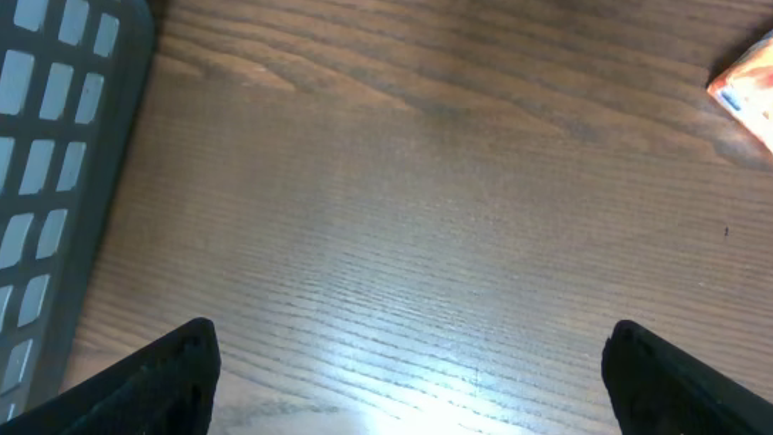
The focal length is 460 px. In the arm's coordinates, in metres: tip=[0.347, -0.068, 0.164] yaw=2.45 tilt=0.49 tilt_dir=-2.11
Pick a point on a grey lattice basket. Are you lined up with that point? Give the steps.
Grey lattice basket: at (50, 16)
Where the gripper would land: (430, 249)
Offset right in the picture ≈ -0.163 m
Offset up in the picture ≈ 0.108 m
Picture right, in the arm's axes = (cos(yaw), sin(yaw)) = (cos(2.45), sin(2.45)) = (-0.770, 0.638)
Picture up, in the arm's axes = (-sin(yaw), cos(yaw)) = (-0.638, -0.770)
Move = offset right × picture right + offset up × picture up = -0.163 × (-0.770, 0.638) + 0.108 × (-0.638, -0.770) = (0.057, -0.187) m
New position = tip + move = (0.347, -0.068) + (0.057, -0.187) = (0.404, -0.255) m
Length of the move = √(0.057² + (-0.187)²) = 0.195 m
Lined up (within 0.02 m)? 0.195 ≥ 0.02, so no
